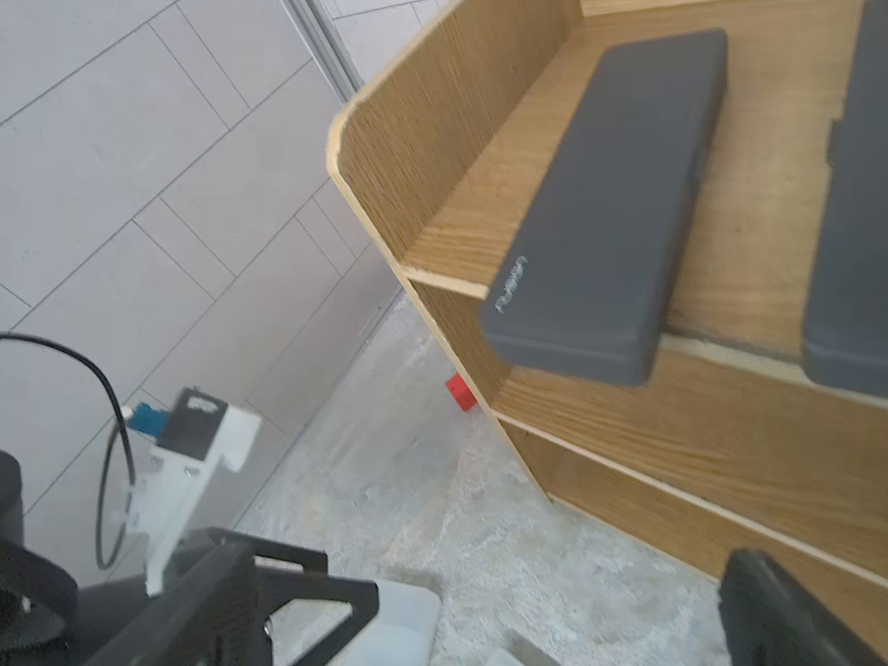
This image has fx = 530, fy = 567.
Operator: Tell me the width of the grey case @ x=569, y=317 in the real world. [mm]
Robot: roughly 70 millimeters
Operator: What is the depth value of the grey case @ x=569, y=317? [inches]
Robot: roughly 7.9 inches
